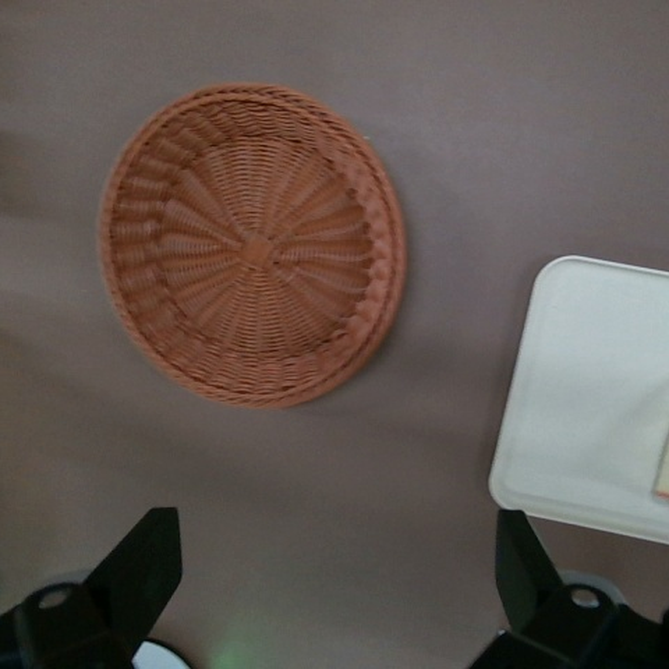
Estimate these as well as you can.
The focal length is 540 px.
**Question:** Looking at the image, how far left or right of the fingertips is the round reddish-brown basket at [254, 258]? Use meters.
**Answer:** left 0.113

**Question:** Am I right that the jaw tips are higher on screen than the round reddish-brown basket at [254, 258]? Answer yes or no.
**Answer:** No

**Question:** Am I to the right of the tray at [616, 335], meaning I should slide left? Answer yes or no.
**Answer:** No

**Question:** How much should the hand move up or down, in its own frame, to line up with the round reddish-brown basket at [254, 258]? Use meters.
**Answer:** up 0.071

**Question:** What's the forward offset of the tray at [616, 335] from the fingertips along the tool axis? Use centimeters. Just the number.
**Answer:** 35.7

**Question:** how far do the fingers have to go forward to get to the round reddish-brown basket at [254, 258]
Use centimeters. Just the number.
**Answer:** 39.1

